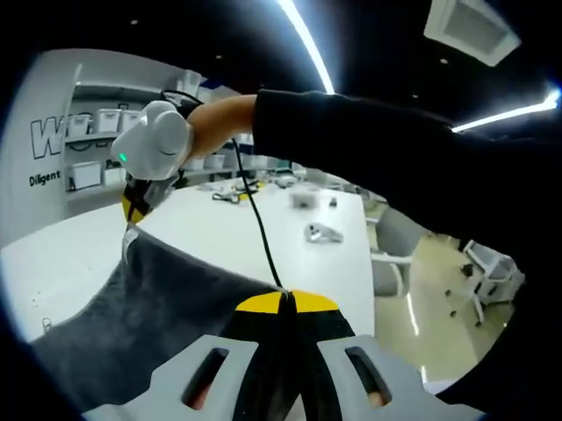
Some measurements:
[INFO] depth reading for the spot at 130,194: 19.8 cm
[INFO] the spot at 284,81 z-depth: 346.3 cm
[INFO] the spot at 318,264 camera distance: 45.5 cm
[INFO] farther from camera (the spot at 252,124 vs the spot at 163,150): the spot at 252,124
[INFO] the spot at 312,199 distance from viewpoint: 94.7 cm
[INFO] line length the spot at 385,311 to the spot at 312,199: 119.0 cm
[INFO] distance between the spot at 252,124 and the spot at 284,81: 429.7 cm
